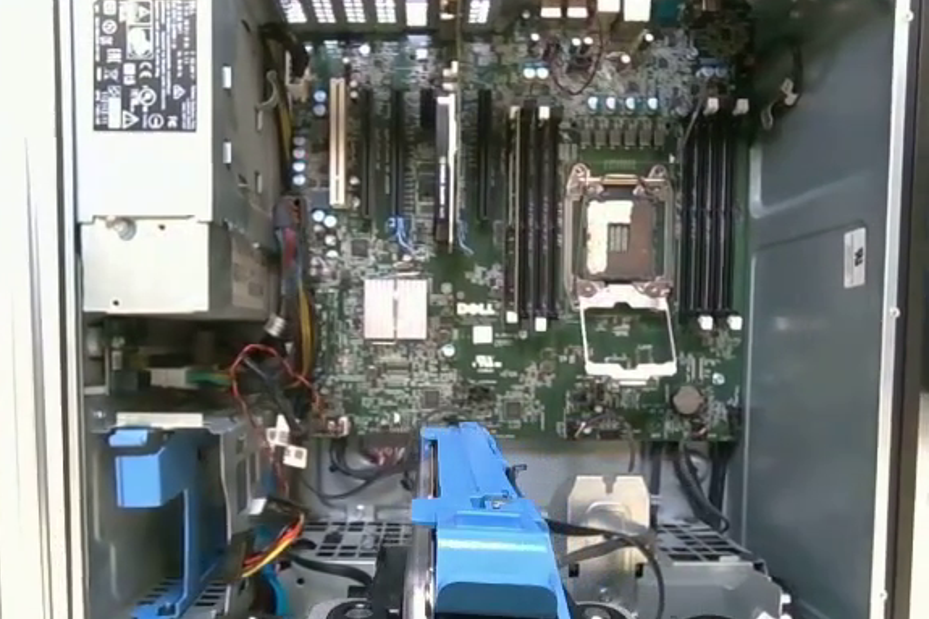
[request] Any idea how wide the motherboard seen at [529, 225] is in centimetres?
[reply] I'd put it at 30.9 cm.
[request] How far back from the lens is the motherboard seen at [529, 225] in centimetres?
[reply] 45.2 cm.
